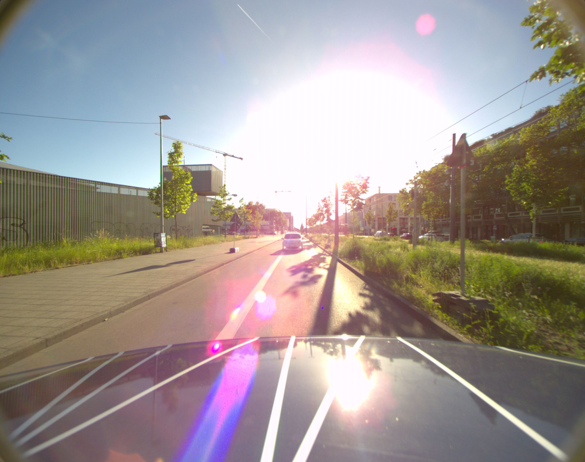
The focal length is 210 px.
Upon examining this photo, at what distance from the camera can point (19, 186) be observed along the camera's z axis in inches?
506

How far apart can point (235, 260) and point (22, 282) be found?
7414 millimetres

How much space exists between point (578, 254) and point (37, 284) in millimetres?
21163

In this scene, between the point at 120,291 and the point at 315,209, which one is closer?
the point at 120,291

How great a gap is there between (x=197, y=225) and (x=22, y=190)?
19395mm

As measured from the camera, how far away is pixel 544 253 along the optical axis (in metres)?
10.6

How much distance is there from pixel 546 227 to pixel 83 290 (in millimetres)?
57590

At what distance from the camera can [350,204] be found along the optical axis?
1301 centimetres

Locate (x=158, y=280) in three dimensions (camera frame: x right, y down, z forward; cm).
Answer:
(-452, 158, 688)

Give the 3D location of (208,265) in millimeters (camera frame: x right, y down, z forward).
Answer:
(-4083, 1531, 9818)

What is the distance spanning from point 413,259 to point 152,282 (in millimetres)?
8710

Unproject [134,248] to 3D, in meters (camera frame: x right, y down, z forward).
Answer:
(-9.35, 0.87, 12.04)

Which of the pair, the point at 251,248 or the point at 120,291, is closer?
the point at 120,291

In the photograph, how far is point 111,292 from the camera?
18.0 ft

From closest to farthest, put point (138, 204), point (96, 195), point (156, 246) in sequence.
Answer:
point (156, 246) → point (96, 195) → point (138, 204)

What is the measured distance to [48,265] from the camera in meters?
7.73

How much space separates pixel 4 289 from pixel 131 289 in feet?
10.6

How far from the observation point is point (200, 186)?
36886 millimetres

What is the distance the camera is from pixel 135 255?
11.7m

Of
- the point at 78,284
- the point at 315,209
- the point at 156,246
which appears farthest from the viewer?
the point at 315,209

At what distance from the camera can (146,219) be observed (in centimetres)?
2258

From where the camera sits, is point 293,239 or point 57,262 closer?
point 57,262

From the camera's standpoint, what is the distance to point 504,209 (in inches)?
1577
